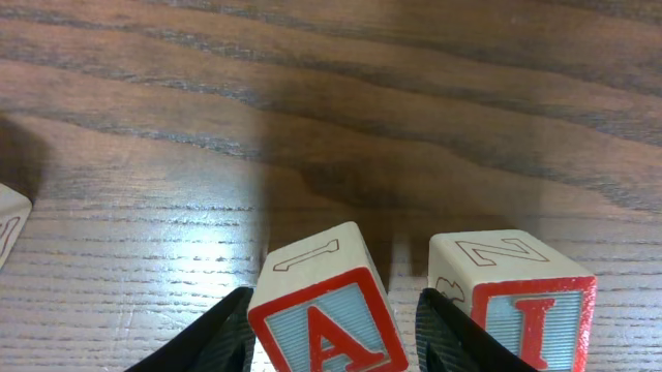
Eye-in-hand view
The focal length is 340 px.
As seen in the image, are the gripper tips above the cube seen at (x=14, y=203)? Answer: no
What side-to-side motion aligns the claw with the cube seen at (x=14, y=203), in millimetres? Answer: 87 to the left
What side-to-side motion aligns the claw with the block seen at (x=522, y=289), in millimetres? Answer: 43 to the right
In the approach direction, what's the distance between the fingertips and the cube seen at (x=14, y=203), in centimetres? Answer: 0.9
